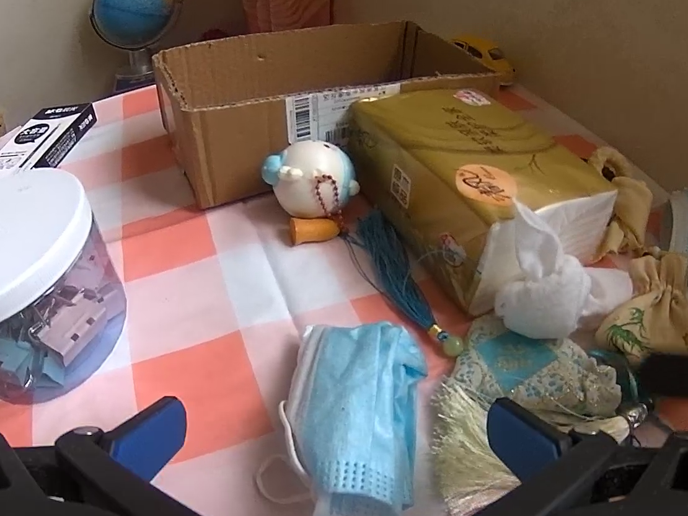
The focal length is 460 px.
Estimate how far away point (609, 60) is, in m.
0.34
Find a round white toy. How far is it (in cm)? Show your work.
Location: (312, 180)
Opposite edges: (277, 197), (350, 160)
Size in the image = √((350 − 277)² + (197 − 160)²) = 82 px
Real size ≈ 4.5 cm
Depth = focal length × real size ÷ size in the image = 460 × 4.5 ÷ 82 = 25.2 cm
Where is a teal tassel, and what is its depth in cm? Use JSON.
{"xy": [392, 266], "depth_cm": 24.3}
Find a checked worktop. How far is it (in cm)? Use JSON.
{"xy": [219, 273], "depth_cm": 24.3}
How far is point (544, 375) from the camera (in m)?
0.18
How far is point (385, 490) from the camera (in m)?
0.13
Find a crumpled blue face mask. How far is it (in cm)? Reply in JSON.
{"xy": [361, 409], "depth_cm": 14.8}
